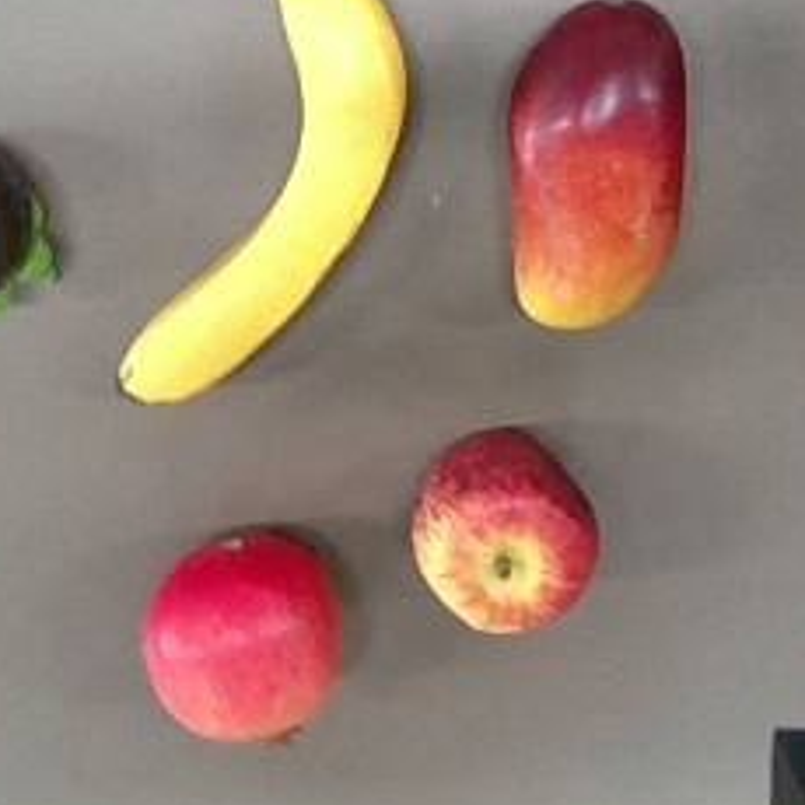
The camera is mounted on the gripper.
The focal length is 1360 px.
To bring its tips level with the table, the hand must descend 14.5 inches.
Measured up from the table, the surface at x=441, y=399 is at 0.0 inches.
